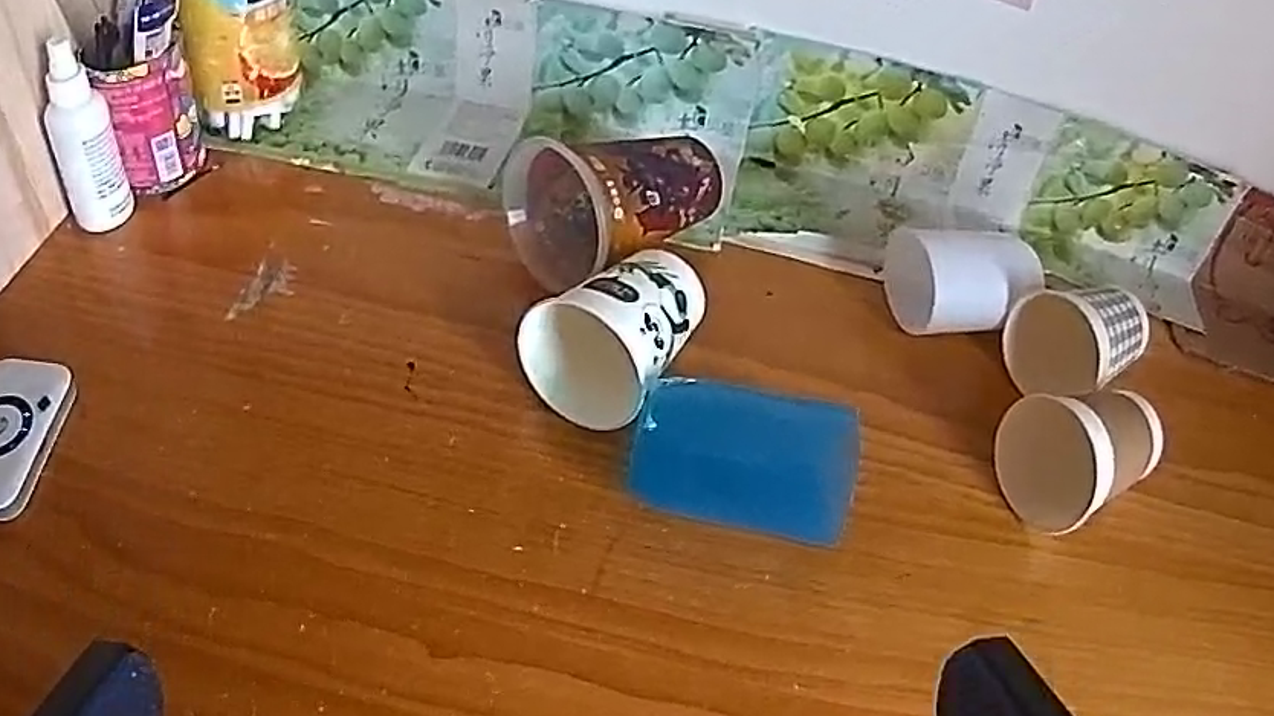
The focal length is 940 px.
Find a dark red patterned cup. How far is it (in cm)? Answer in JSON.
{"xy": [611, 203], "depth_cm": 50.2}
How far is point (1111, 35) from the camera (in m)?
0.496
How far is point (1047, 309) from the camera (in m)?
0.490
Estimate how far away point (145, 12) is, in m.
0.472
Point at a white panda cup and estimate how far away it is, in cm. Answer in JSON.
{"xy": [611, 338], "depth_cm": 44.8}
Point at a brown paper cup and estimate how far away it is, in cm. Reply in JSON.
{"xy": [1077, 455], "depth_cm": 41.5}
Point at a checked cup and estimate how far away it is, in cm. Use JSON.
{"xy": [1073, 338], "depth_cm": 47.6}
